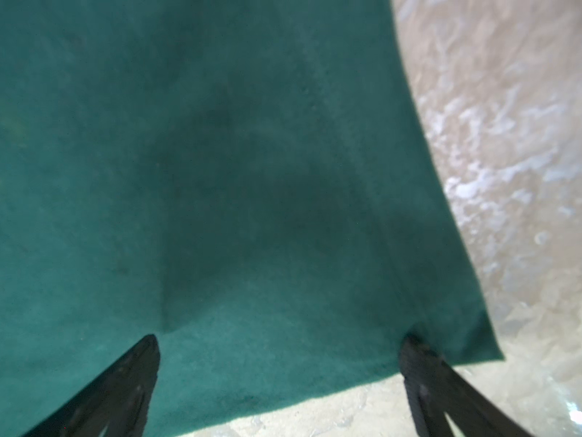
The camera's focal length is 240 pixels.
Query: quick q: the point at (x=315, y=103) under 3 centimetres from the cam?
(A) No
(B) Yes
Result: A
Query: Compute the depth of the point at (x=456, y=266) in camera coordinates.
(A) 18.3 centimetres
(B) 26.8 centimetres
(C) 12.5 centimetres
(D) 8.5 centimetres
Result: D
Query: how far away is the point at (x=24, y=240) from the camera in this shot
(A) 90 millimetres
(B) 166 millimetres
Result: A
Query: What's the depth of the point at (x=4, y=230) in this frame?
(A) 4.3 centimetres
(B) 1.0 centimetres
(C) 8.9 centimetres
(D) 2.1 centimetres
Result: C
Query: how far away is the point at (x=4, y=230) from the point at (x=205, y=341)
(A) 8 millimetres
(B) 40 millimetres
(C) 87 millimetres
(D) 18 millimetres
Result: C
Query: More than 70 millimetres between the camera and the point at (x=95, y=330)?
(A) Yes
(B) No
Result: A
